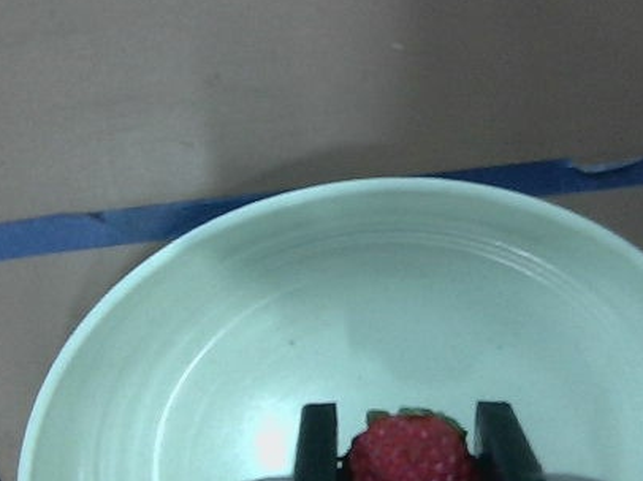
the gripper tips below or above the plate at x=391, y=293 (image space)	below
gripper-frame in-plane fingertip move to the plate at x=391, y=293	0.1 in to the left, 0.9 in up
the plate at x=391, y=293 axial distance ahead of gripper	1.7 in
